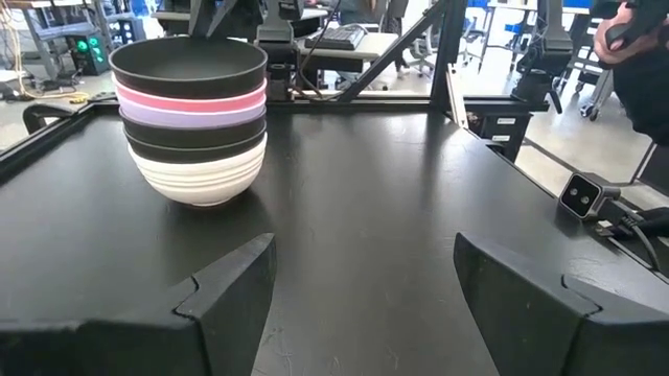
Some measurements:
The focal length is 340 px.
lateral delta fingertips to the pink bowl @ x=240, y=102
I need it in millimeters. left by 104 millimetres
Horizontal alignment with the black bowl @ x=161, y=136 requires moving which way, left or right? left
Based on the hand-eye camera, up or down to aim at the pink bowl @ x=240, y=102? up
By how much should the gripper move forward to bring its tips level with the pink bowl @ x=240, y=102? I need it in millimeters. roughly 240 millimetres
